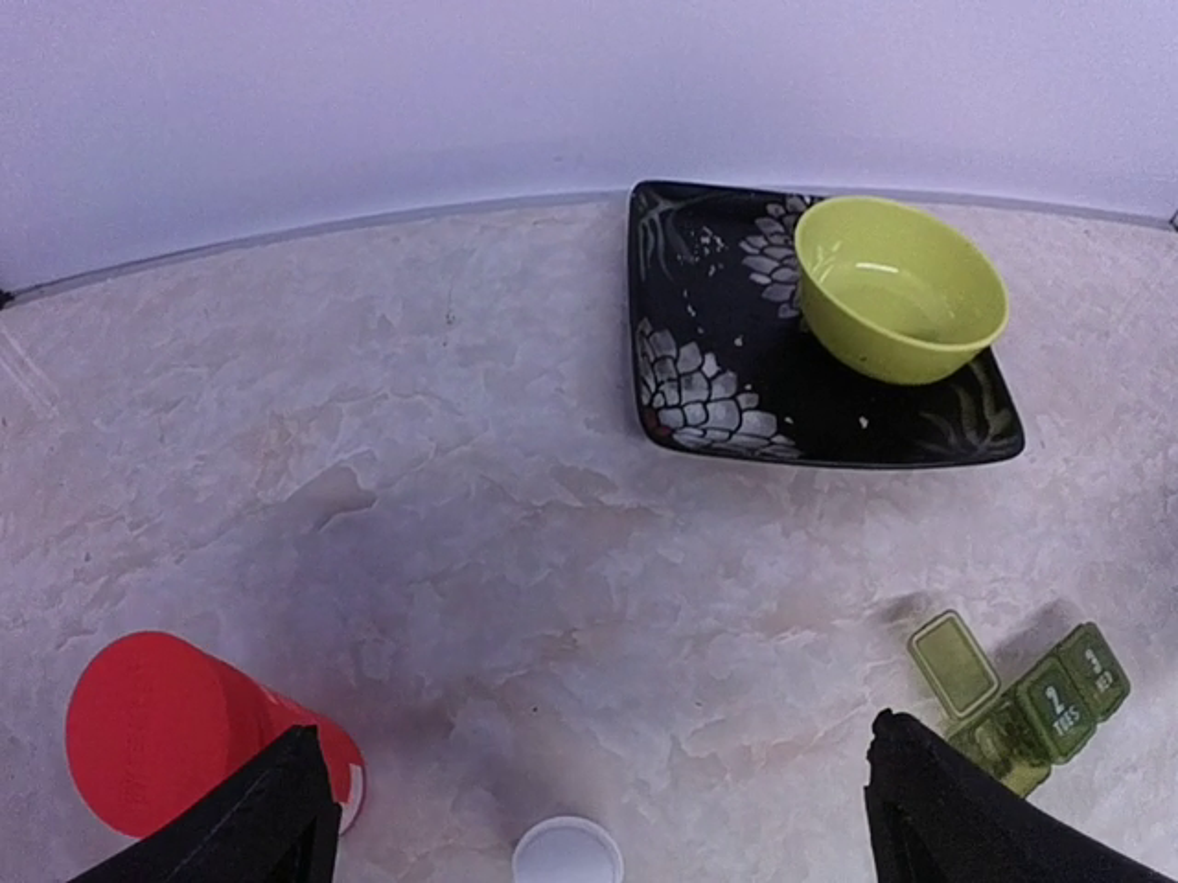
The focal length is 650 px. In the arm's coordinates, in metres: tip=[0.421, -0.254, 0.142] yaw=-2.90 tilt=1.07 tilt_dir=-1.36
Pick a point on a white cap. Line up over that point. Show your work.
White cap: at (565, 847)
Where the gripper would land: (580, 806)
Error right in the picture ≈ -0.005 m
Error up in the picture ≈ -0.014 m
Picture right, in the arm's axes = (cos(yaw), sin(yaw)) = (cos(-2.90), sin(-2.90)) = (-0.971, -0.239)
Picture up, in the arm's axes = (-sin(yaw), cos(yaw)) = (0.239, -0.971)
Move = error right × picture right + error up × picture up = -0.005 × (-0.971, -0.239) + (-0.014) × (0.239, -0.971) = (0.002, 0.015) m
New position = tip + move = (0.421, -0.254) + (0.002, 0.015) = (0.423, -0.239) m
Length of the move = √(0.002² + 0.015²) = 0.015 m
Lined up already (within 0.02 m)? 0.015 < 0.02, so yes
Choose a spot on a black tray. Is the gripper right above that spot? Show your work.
Black tray: at (733, 378)
Where the gripper would land: (580, 806)
Error right in the picture ≈ 0.074 m
Error up in the picture ≈ 0.184 m
Picture right, in the arm's axes = (cos(yaw), sin(yaw)) = (cos(-2.90), sin(-2.90)) = (-0.971, -0.239)
Picture up, in the arm's axes = (-sin(yaw), cos(yaw)) = (0.239, -0.971)
Move = error right × picture right + error up × picture up = 0.074 × (-0.971, -0.239) + 0.184 × (0.239, -0.971) = (-0.028, -0.196) m
New position = tip + move = (0.421, -0.254) + (-0.028, -0.196) = (0.393, -0.450) m
Length of the move = √((-0.028)² + (-0.196)²) = 0.198 m
Lined up (within 0.02 m)? 0.198 ≥ 0.02, so no
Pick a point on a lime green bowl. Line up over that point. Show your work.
Lime green bowl: at (902, 295)
Where the gripper would land: (580, 806)
Error right in the picture ≈ 0.177 m
Error up in the picture ≈ 0.235 m
Picture right, in the arm's axes = (cos(yaw), sin(yaw)) = (cos(-2.90), sin(-2.90)) = (-0.971, -0.239)
Picture up, in the arm's axes = (-sin(yaw), cos(yaw)) = (0.239, -0.971)
Move = error right × picture right + error up × picture up = 0.177 × (-0.971, -0.239) + 0.235 × (0.239, -0.971) = (-0.116, -0.270) m
New position = tip + move = (0.421, -0.254) + (-0.116, -0.270) = (0.305, -0.524) m
Length of the move = √((-0.116)² + (-0.270)²) = 0.294 m
Lined up already (within 0.02 m)? 0.294 ≥ 0.02, so no
